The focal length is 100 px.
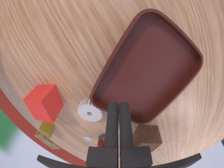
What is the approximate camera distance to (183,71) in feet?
0.449

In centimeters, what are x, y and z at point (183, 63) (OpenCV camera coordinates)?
(11.0, -3.4, 13.0)

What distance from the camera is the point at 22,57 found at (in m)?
0.146

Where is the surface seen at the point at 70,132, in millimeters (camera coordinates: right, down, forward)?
(-119, 137, 254)

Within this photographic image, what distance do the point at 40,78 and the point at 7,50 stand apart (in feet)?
0.391

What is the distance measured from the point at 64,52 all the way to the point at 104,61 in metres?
0.063

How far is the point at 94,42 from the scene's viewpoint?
0.432ft

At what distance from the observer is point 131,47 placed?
0.423 ft

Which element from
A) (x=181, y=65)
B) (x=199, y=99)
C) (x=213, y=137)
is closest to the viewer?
(x=181, y=65)

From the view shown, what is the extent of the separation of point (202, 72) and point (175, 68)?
68mm

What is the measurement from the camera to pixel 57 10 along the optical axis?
107 millimetres

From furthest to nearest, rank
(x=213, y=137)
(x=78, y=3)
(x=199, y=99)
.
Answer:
(x=213, y=137), (x=199, y=99), (x=78, y=3)

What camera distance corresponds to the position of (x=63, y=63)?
5.92 inches

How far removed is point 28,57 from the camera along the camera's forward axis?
146 mm

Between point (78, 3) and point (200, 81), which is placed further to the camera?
point (200, 81)

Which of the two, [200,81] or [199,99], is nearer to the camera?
[200,81]

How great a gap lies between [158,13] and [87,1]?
0.089 meters

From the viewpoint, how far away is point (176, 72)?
0.457ft

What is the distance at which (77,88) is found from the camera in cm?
17.3

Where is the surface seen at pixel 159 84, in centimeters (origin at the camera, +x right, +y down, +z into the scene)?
(7.7, 0.0, 15.3)

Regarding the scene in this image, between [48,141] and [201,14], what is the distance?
8.212 feet

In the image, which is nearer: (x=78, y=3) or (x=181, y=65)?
(x=78, y=3)

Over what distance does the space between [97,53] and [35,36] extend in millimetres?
116
